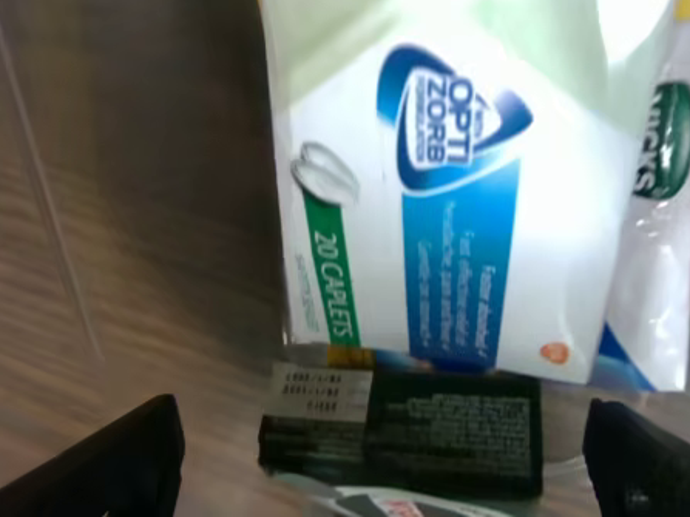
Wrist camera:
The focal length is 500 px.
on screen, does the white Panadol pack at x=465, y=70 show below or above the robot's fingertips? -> above
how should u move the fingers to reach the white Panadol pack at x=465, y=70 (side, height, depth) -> 1.0 cm to the right, then 6.3 cm up, then 0.1 cm forward
